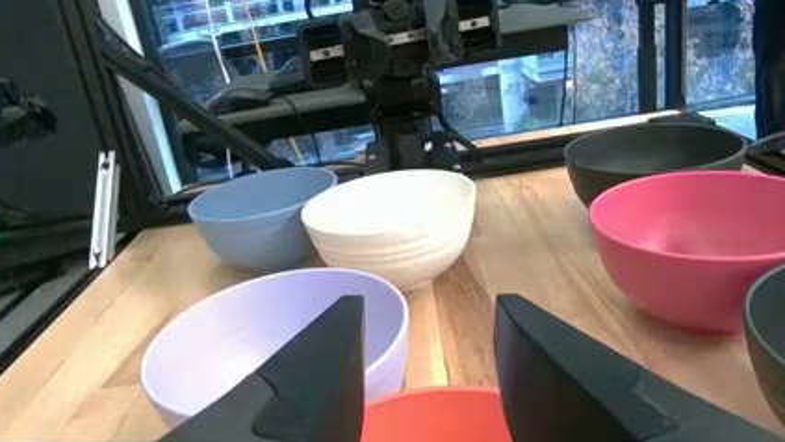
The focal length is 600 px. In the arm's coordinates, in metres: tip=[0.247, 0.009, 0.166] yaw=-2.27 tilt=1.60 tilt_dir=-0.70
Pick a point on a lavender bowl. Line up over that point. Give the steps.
Lavender bowl: at (223, 337)
Spot straight below the gripper: below the picture
Gap right in the picture: about -0.131 m
Gap up in the picture: about 0.236 m
Picture right, in the arm's axes = (cos(yaw), sin(yaw)) = (cos(-2.27), sin(-2.27)) = (-0.644, -0.765)
Picture up, in the arm's axes = (-sin(yaw), cos(yaw)) = (0.765, -0.644)
Move = gap right * picture right + gap up * picture up = -0.131 * (-0.644, -0.765) + 0.236 * (0.765, -0.644) = (0.265, -0.052) m
Goal = tip + move = (0.247, 0.009) + (0.265, -0.052) = (0.512, -0.043) m
Distance to move = sqrt(0.265^2 + (-0.052)^2) = 0.270 m
Lined up before the move (within 0.02 m)? 0.270 >= 0.02, so no
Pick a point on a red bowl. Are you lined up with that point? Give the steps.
Red bowl: at (696, 231)
Spot straight below the gripper: below the picture
Gap right in the picture: about 0.219 m
Gap up in the picture: about 0.346 m
Picture right, in the arm's axes = (cos(yaw), sin(yaw)) = (cos(-2.27), sin(-2.27)) = (-0.644, -0.765)
Picture up, in the arm's axes = (-sin(yaw), cos(yaw)) = (0.765, -0.644)
Move = gap right * picture right + gap up * picture up = 0.219 * (-0.644, -0.765) + 0.346 * (0.765, -0.644) = (0.124, -0.390) m
Goal = tip + move = (0.247, 0.009) + (0.124, -0.390) = (0.371, -0.381) m
Distance to move = sqrt(0.124^2 + (-0.390)^2) = 0.409 m
Lined up (within 0.02 m)? 0.409 >= 0.02, so no
